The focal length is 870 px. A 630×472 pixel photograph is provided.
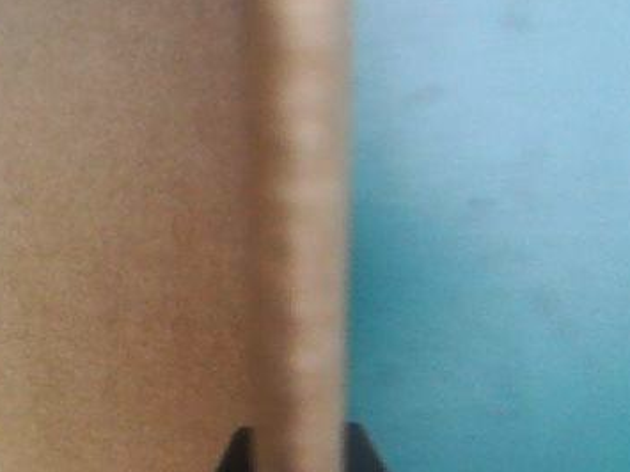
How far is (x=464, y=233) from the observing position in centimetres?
20.5

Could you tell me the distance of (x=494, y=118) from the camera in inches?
7.94

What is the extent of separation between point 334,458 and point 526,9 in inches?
5.05

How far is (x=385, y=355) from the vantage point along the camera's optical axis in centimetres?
20.8

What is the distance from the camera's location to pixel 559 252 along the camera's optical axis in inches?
8.11

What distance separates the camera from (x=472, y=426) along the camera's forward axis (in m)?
0.21

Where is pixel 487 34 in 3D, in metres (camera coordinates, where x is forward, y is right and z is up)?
(0.199, 0.038, 0.045)

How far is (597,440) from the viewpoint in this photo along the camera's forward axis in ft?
0.70

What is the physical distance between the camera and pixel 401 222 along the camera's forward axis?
0.20 metres

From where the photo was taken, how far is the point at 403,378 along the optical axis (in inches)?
8.22

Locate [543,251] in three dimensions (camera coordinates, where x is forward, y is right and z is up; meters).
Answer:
(0.206, 0.053, -0.004)

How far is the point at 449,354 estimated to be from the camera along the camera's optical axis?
0.684 feet

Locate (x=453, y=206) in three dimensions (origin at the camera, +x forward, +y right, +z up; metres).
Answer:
(0.204, 0.032, 0.007)

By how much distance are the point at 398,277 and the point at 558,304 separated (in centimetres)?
3.8

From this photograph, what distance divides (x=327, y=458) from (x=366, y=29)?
0.386 ft

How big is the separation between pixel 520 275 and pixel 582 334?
2.1 centimetres
